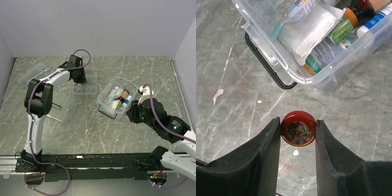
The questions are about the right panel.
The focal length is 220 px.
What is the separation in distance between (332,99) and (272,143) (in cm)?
24.6

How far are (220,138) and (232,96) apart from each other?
3.08 inches

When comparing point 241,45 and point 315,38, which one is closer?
point 315,38

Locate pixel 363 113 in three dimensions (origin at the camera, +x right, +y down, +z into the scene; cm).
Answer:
(10.7, 2.4, 32.6)

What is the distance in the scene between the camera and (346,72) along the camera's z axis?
331mm

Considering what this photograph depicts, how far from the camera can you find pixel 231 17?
0.406 meters

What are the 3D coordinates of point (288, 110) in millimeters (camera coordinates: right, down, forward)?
(-8, 20, 360)

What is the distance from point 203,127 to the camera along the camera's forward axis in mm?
403

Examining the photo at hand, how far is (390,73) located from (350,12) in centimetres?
10.9

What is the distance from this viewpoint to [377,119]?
0.320 m

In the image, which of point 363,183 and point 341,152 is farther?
point 341,152

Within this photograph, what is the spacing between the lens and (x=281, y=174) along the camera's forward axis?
354 mm

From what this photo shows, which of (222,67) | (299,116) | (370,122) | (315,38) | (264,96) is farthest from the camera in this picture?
(222,67)

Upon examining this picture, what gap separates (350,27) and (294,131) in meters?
0.210

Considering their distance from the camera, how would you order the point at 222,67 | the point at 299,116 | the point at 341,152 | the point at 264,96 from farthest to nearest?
the point at 222,67, the point at 264,96, the point at 299,116, the point at 341,152

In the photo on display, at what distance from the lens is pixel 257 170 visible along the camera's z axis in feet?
0.244

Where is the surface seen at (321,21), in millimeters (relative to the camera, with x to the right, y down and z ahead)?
(38, -106, 296)

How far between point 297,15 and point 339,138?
7.57 inches

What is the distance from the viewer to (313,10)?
297mm

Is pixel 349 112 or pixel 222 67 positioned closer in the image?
pixel 349 112

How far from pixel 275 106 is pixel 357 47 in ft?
0.622

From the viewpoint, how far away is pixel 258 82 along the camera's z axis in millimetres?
379

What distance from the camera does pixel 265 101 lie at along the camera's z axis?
0.373m
